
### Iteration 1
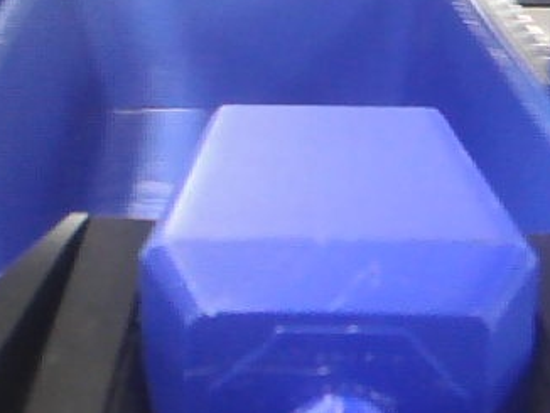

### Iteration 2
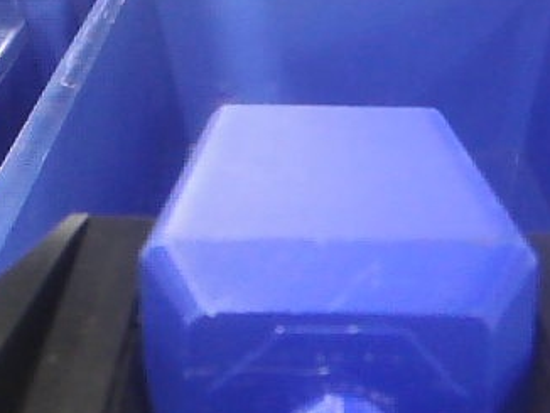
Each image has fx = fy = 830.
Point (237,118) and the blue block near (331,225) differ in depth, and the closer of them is the blue block near (331,225).
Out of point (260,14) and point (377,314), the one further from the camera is point (260,14).
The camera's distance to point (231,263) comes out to 8.5 cm.
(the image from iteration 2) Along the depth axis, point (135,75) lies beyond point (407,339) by 48.0 cm.
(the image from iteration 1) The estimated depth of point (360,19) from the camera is 76.1 cm.
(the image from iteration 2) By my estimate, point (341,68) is 65.7 cm from the camera.
